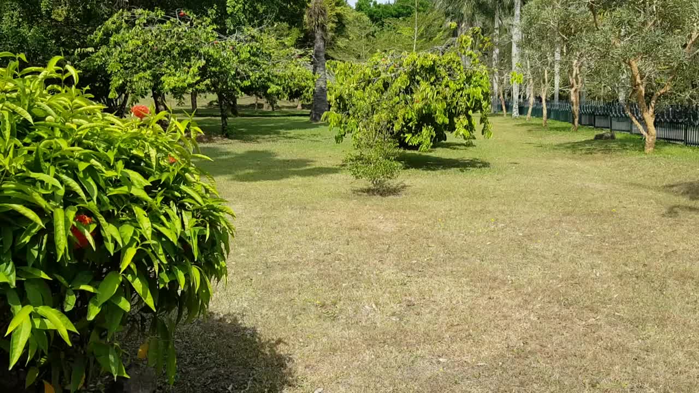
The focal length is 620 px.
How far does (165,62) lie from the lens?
19.7m

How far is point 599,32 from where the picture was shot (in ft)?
58.2

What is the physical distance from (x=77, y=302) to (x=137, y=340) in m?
2.16

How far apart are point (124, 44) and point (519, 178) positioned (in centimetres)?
1313

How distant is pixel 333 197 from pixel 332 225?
2463 millimetres

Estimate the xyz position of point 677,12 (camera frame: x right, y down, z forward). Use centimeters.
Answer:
(923, -519, 1750)

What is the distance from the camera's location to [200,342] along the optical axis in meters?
4.69

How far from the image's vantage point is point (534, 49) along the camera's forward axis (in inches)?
1123

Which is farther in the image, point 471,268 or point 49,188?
point 471,268

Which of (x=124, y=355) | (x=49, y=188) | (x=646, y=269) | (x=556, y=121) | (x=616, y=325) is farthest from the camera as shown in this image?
(x=556, y=121)

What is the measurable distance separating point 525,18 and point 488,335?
916 inches

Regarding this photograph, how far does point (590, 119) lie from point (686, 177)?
1839 cm

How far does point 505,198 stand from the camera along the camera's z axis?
10.9 meters

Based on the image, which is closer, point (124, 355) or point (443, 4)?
point (124, 355)

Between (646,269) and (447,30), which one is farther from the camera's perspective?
(447,30)

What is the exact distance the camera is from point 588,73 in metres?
22.5

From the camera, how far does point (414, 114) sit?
1441 centimetres

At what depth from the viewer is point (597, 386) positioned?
404cm

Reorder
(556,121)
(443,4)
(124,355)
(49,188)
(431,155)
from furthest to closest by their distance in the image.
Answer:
(443,4) > (556,121) > (431,155) > (124,355) > (49,188)

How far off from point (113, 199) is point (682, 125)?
70.9ft

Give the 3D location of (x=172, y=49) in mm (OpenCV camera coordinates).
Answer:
(-5574, -4612, 19562)

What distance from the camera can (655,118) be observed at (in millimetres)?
22281

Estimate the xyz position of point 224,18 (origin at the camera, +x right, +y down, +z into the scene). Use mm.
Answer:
(-5301, -7575, 26422)
